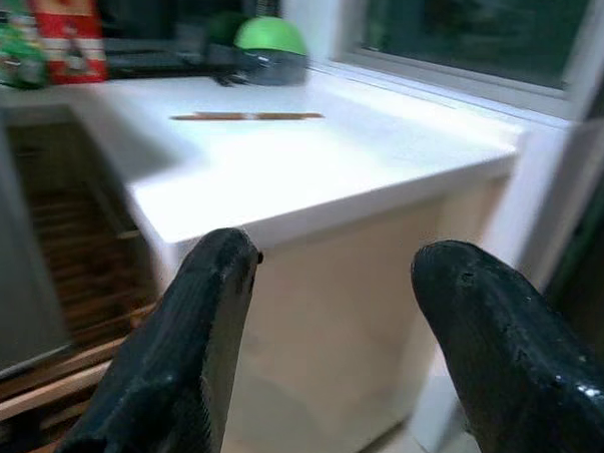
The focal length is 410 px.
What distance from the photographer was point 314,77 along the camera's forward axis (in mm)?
890

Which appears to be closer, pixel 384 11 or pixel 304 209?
pixel 304 209

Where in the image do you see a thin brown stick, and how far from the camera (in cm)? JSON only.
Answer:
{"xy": [245, 116], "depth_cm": 61.2}

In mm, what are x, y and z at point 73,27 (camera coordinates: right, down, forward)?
(-384, -334, 681)

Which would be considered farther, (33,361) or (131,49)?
(131,49)

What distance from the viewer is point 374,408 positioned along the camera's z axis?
802 mm

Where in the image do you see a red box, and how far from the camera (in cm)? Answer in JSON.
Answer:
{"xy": [71, 36], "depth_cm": 68.6}

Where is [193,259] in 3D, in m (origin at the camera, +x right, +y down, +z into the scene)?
(-0.022, 0.007, 0.082)

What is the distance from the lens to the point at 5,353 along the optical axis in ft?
1.26

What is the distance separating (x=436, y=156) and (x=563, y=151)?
0.18 metres

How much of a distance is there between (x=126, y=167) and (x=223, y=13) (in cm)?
63.1

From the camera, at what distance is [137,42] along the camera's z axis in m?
0.87

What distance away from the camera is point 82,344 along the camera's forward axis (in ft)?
1.45

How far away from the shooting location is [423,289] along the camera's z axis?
0.10 m

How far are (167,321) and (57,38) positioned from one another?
0.79 meters

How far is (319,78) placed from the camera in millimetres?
880

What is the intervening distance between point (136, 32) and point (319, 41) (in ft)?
1.28

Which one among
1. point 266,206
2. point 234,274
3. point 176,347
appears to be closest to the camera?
point 176,347

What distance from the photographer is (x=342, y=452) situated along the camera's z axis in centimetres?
81.1
